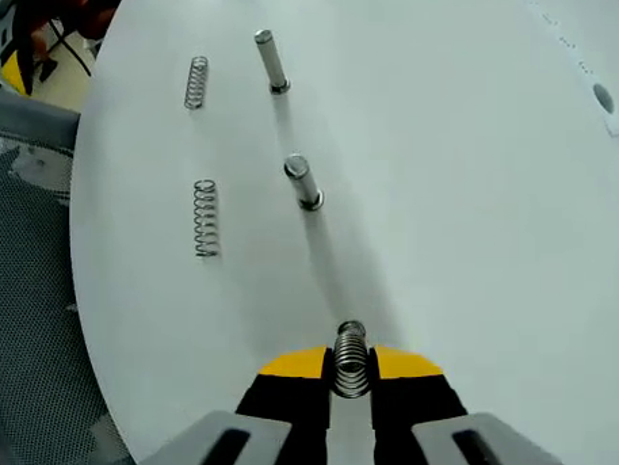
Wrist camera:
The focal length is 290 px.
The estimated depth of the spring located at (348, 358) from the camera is 11.2 cm.
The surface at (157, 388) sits 17.8 cm from the camera.
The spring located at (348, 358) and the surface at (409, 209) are 10.4 cm apart.
